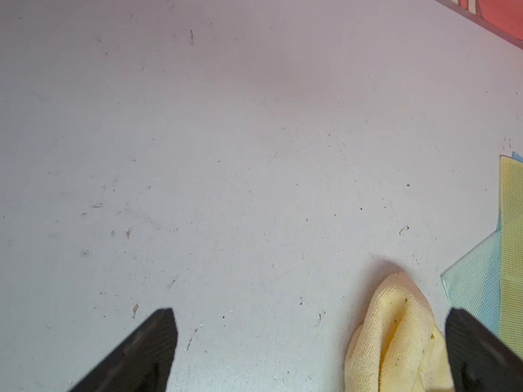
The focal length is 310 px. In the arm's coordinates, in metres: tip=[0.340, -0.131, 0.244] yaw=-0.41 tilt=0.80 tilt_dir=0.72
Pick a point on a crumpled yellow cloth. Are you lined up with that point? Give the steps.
Crumpled yellow cloth: pixel (393, 348)
Spot straight below the gripper: (212, 264)
Gap right in the image ≈ 0.180 m
Gap up in the image ≈ -0.080 m
Image right, in the arm's axes = (cos(yaw), sin(yaw)) = (cos(-0.41), sin(-0.41)) = (0.917, -0.399)
Image up, in the arm's axes = (-sin(yaw), cos(yaw)) = (0.399, 0.917)
Move = gap right * image right + gap up * image up = 0.180 * (0.917, -0.399) + (-0.080) * (0.399, 0.917) = (0.133, -0.145) m
New position = tip + move = (0.340, -0.131) + (0.133, -0.145) = (0.473, -0.276) m
Distance to move = sqrt(0.133^2 + (-0.145)^2) = 0.197 m
Lined up (within 0.02 m)? 0.197 >= 0.02, so no
